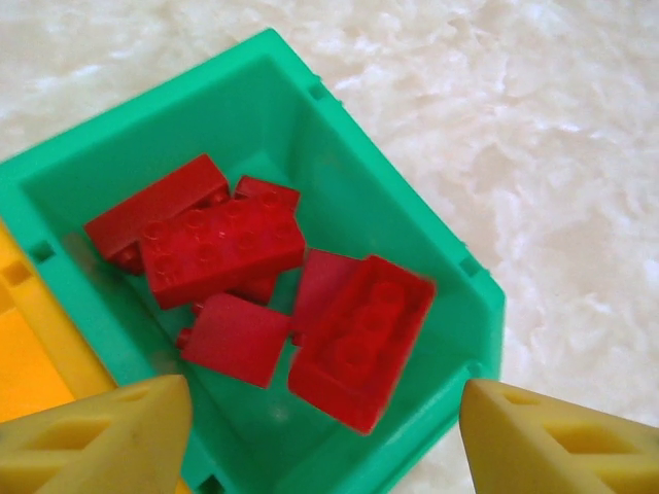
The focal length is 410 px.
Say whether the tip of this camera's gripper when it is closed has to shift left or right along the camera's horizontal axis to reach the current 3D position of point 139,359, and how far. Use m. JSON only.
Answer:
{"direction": "left", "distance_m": 0.057}

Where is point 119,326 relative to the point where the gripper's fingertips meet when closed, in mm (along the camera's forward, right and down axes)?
(31, -64, -10)

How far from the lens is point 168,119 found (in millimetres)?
154

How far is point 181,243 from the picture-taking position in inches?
6.36

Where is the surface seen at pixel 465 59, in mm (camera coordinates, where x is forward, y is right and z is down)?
(274, 98, -130)

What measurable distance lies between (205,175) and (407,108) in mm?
140

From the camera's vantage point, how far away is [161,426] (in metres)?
0.079

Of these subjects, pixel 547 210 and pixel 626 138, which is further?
pixel 626 138

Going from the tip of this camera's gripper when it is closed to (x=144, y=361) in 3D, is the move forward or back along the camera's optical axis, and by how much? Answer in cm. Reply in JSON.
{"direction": "forward", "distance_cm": 3.0}

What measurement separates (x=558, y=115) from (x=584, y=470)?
0.914 feet

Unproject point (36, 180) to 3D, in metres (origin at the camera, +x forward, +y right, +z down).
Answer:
(0.135, -0.097, -0.024)

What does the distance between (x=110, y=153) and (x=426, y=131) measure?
183 millimetres

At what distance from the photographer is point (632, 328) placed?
0.789 ft

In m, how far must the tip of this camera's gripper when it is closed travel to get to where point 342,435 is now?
0.107

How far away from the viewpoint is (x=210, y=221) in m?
0.166

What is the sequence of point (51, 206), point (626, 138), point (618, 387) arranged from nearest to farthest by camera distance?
point (51, 206) < point (618, 387) < point (626, 138)

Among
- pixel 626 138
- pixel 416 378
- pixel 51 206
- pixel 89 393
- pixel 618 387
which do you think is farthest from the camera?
pixel 626 138

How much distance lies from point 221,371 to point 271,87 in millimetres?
119

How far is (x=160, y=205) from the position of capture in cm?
17.8

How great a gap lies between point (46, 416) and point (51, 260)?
7.1 cm

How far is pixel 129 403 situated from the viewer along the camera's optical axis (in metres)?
0.076

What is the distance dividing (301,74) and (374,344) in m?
0.107

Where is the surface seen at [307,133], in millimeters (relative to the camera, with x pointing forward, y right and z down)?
(173, -7, -50)

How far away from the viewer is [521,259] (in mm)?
241

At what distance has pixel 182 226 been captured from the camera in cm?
16.4

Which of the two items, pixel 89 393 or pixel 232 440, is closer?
pixel 89 393

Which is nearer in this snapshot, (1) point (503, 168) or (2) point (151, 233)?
(2) point (151, 233)
